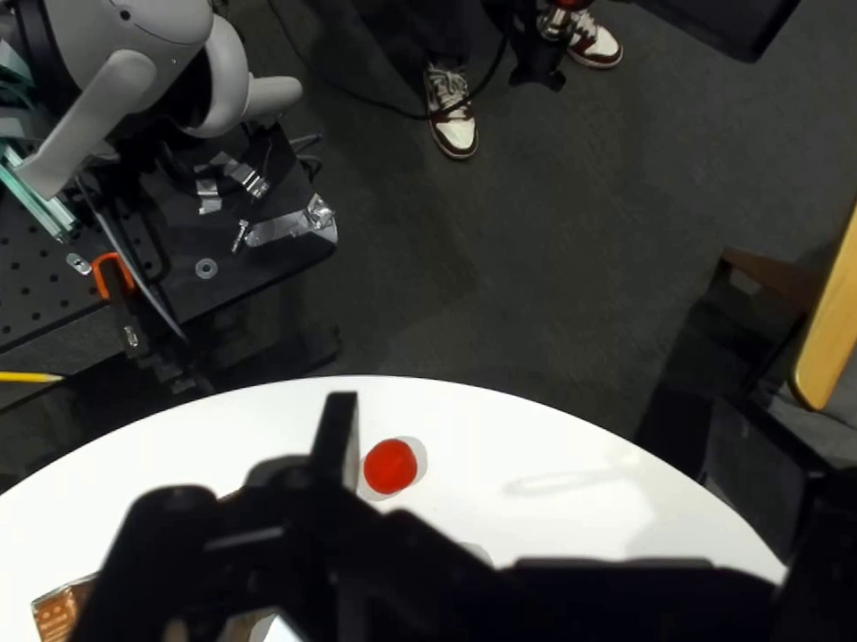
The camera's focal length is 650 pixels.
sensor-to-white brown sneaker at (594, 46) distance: 151 cm
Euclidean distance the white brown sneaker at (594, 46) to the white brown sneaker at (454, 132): 40 cm
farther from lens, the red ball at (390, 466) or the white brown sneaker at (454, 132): the white brown sneaker
